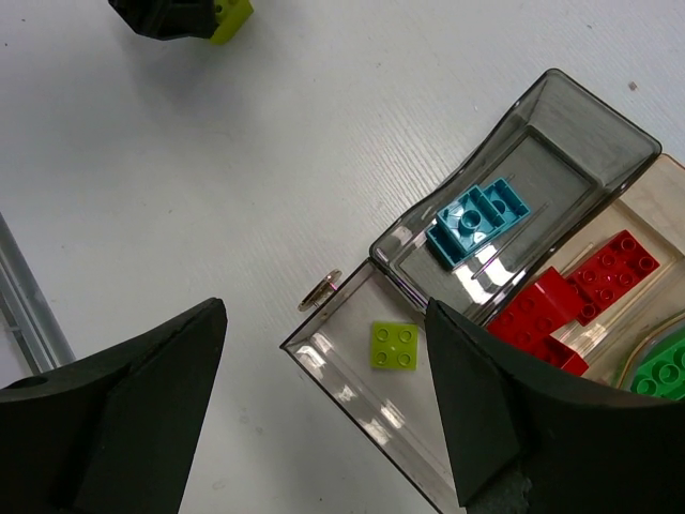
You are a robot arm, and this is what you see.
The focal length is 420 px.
**Could you estimate how far the yellow-green lego near (393, 339) is from the fingertips of the gripper?
a) 0.152 m
b) 0.261 m
c) 0.088 m
d) 0.051 m**
a

